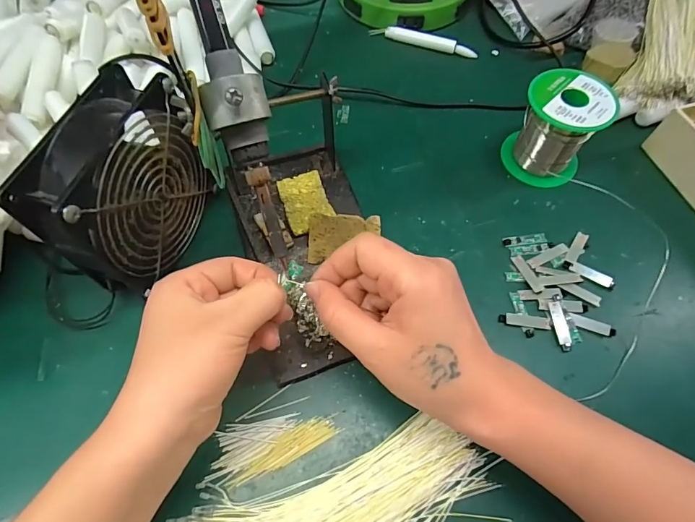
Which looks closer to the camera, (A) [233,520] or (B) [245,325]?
(B) [245,325]

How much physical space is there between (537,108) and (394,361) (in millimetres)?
233

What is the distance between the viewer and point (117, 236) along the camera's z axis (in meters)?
0.248

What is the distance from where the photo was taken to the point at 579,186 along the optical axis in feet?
1.163

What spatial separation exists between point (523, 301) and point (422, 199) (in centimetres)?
11.9

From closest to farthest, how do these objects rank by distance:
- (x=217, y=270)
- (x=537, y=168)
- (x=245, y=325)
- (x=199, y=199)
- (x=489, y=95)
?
1. (x=245, y=325)
2. (x=217, y=270)
3. (x=199, y=199)
4. (x=537, y=168)
5. (x=489, y=95)

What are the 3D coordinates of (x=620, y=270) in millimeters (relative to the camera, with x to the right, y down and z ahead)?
(216, 7, 319)

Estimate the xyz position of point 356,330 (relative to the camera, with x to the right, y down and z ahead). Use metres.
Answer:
(0.005, 0.036, 0.210)

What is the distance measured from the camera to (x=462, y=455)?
0.830ft

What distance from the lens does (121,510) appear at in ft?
0.582

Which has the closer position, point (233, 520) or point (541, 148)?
point (233, 520)

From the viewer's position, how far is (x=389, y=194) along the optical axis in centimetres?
35.8

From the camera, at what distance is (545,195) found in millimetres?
354

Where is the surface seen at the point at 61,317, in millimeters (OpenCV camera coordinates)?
(-212, 42, 298)

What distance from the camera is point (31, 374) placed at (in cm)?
28.3

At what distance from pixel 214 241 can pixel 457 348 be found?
0.762ft

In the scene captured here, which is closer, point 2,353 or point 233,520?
point 233,520

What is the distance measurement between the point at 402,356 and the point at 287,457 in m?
0.116

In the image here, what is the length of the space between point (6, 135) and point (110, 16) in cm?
17.8

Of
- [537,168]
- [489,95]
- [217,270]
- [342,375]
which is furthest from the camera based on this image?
[489,95]

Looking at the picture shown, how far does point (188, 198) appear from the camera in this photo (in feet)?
1.022

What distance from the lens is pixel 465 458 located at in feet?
0.829

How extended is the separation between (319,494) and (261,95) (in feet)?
0.749
